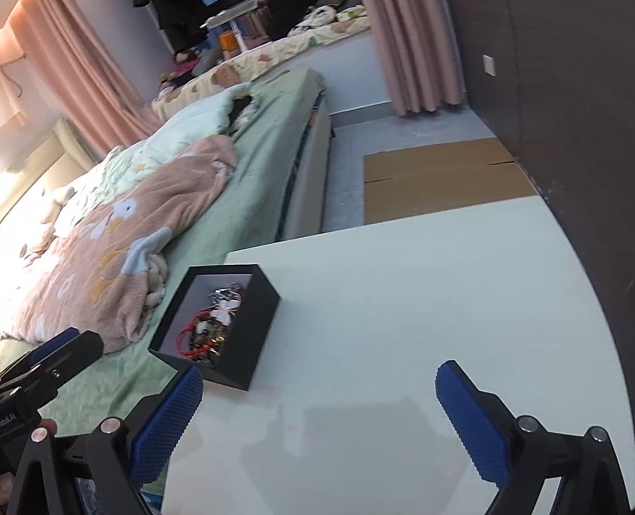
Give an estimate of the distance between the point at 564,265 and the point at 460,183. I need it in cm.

~90.4 cm

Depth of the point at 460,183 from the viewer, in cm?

~102.8 cm

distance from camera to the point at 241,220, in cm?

~52.3 cm

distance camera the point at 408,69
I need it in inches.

~49.8 in

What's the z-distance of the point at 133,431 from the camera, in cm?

~6.1 cm

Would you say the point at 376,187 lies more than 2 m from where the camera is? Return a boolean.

false

